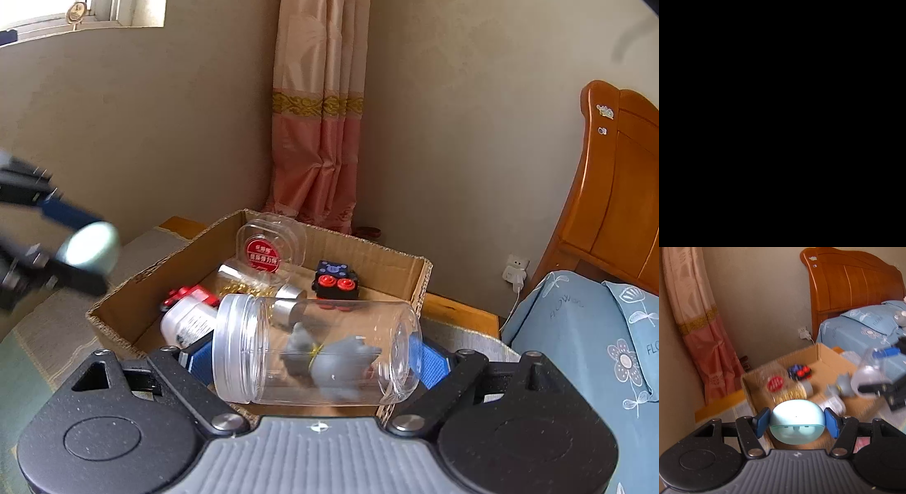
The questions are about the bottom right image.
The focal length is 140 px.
(1) For a two-finger grasp, how wide is the rounded pale-blue plastic case near [797, 423]?
(A) 5.4 centimetres
(B) 9.2 centimetres
Solution: A
(2) distance the rounded pale-blue plastic case near [797, 423] and the open brown cardboard box near [824, 357]
(A) 57.3 centimetres
(B) 32.5 centimetres
(C) 101.1 centimetres
Solution: B
